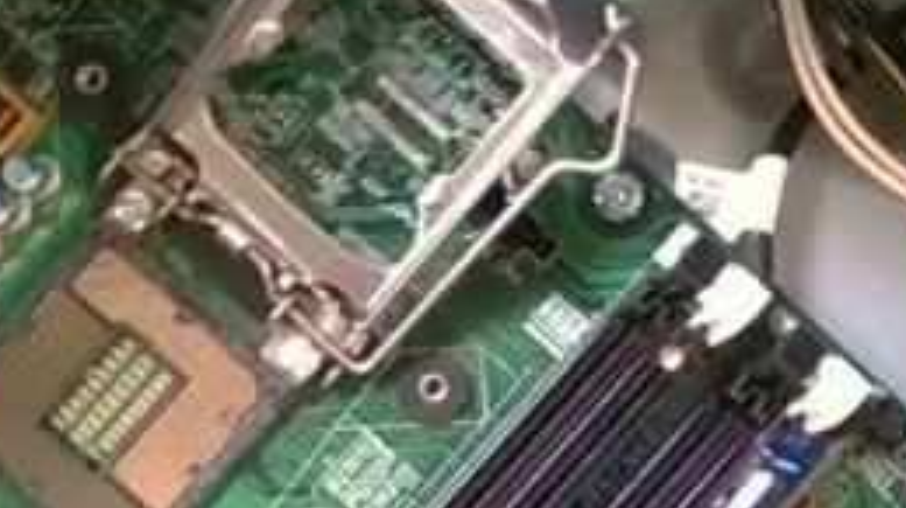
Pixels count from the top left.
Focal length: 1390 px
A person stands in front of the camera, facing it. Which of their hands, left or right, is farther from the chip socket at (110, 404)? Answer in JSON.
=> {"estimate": "left"}
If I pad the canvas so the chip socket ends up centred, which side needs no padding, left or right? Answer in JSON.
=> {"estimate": "right"}
